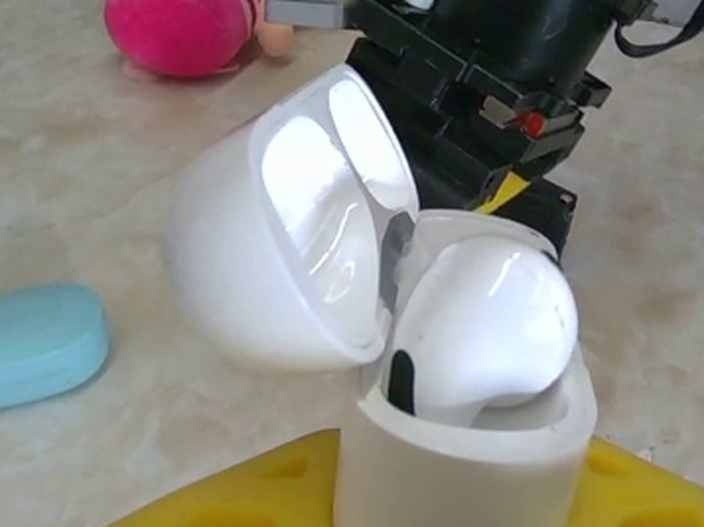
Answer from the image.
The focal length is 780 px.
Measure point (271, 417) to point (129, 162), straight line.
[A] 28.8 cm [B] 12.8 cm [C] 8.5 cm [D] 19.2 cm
D
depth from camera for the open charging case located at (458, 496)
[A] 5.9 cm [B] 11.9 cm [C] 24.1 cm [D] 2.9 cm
A
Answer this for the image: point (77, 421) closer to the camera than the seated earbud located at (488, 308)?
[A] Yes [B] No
B
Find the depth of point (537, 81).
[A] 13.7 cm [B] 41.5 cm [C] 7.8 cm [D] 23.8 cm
D
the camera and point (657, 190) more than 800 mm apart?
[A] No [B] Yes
A
